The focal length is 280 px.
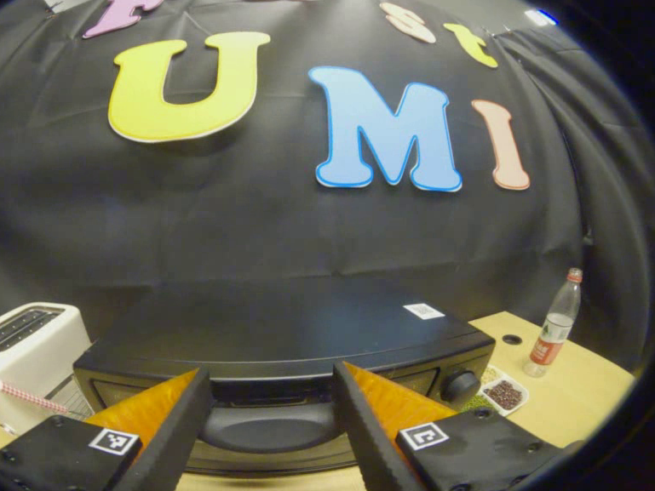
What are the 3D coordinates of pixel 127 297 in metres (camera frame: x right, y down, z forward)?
(-0.370, 0.113, 0.401)

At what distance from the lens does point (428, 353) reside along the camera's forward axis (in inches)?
7.46

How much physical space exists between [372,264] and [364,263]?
0.020 meters

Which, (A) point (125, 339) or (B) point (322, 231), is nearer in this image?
(A) point (125, 339)

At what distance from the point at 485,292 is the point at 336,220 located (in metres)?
0.506

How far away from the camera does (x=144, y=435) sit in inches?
2.29

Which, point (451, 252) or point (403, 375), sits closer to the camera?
point (403, 375)

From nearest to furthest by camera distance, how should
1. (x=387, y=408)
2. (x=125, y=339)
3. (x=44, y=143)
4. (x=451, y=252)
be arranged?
(x=387, y=408) → (x=125, y=339) → (x=44, y=143) → (x=451, y=252)

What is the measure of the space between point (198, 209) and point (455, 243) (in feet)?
1.863

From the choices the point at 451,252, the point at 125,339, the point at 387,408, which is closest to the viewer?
the point at 387,408

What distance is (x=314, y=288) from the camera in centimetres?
36.7

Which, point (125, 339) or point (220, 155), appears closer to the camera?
point (125, 339)

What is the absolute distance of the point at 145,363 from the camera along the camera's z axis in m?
0.144

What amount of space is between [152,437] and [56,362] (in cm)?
29.8

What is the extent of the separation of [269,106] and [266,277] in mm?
373

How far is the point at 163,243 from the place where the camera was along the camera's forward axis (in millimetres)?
415

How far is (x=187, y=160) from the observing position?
411mm

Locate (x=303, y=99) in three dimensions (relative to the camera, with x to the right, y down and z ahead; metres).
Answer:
(-0.030, -0.330, 0.470)

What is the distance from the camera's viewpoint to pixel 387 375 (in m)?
0.173

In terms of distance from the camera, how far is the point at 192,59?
0.396 metres

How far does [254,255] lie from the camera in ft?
1.555

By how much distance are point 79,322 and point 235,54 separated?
641 millimetres

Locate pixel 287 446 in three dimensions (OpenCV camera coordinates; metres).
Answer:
(-0.013, 0.123, 0.108)
